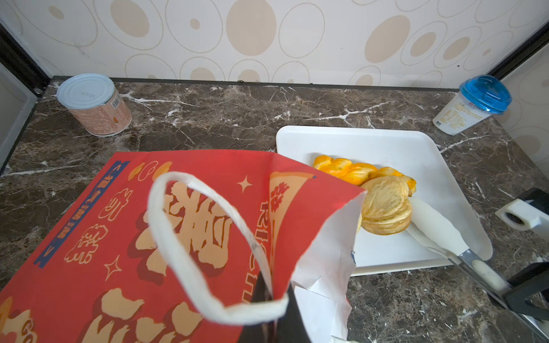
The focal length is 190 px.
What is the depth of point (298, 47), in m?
0.452
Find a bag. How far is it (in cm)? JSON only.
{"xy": [83, 267], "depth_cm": 14.8}
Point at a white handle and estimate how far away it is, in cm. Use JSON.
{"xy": [254, 313], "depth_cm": 6.6}
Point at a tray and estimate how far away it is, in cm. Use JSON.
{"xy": [405, 150], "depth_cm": 43.7}
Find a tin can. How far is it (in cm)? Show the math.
Location: (88, 94)
Opposite edges: (78, 120), (114, 86)
Apparent size = sqrt((114 - 78)^2 + (120 - 86)^2) = 50 px
True size ≈ 7.5 cm
Depth = focal length * true size / apparent size = 190 * 7.5 / 50 = 28.5 cm
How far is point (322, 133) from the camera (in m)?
0.419
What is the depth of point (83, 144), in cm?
32.6
